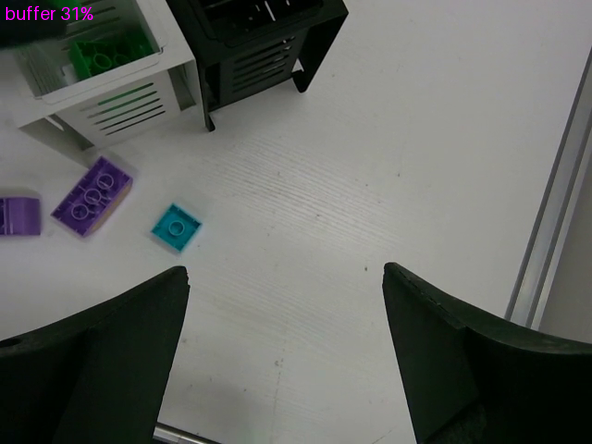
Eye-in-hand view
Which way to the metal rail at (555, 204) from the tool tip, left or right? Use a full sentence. With respect to the fingers, the metal rail at (555, 204) is located on the right.
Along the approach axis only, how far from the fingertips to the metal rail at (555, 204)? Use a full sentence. Only counting the approach direction, the metal rail at (555, 204) is forward of the fingertip plane by 21.4 centimeters.
